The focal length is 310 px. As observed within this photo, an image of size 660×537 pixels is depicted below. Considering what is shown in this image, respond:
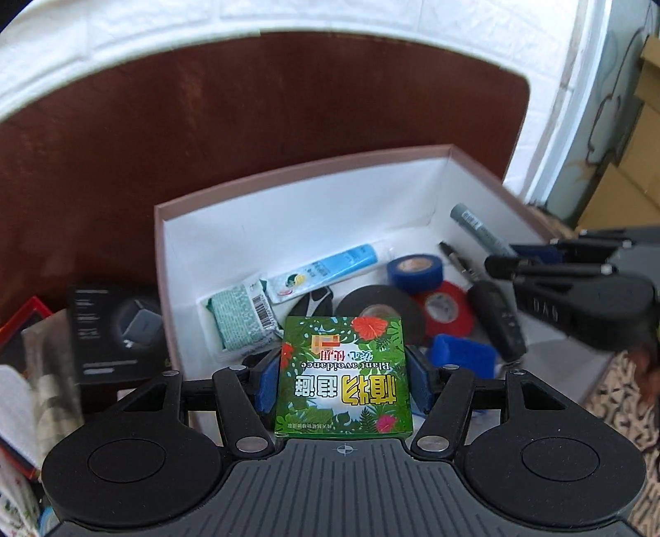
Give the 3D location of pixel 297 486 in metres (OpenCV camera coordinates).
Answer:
(-0.008, 0.039, 0.048)

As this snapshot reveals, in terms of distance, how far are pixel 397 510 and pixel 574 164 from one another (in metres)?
0.935

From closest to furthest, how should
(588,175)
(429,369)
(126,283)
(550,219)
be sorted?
(429,369), (126,283), (550,219), (588,175)

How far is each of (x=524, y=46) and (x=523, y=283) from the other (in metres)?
0.423

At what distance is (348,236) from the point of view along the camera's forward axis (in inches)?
13.20

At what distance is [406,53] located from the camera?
21.5 centimetres

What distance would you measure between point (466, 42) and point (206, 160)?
326 millimetres

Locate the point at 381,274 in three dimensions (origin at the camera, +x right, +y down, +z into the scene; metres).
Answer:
(0.042, -0.007, 0.321)

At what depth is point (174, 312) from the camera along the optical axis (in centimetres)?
16.6

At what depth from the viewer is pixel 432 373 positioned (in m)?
0.107

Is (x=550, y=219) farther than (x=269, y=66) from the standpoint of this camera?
Yes

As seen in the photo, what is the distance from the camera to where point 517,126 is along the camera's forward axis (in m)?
0.346

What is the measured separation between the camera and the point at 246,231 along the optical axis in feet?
0.859

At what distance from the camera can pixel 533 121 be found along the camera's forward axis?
440 mm

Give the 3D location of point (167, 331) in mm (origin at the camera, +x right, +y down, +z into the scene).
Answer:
(-90, 26, 139)

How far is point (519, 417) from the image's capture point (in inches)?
2.49

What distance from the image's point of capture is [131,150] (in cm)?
17.0

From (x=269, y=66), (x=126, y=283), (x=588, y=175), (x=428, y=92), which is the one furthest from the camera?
(x=588, y=175)

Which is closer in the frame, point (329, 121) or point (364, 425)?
point (364, 425)

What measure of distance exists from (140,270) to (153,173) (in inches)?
3.81

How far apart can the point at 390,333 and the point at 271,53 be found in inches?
8.05

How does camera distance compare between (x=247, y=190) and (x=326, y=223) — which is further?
(x=326, y=223)

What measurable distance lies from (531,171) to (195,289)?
66.4 cm
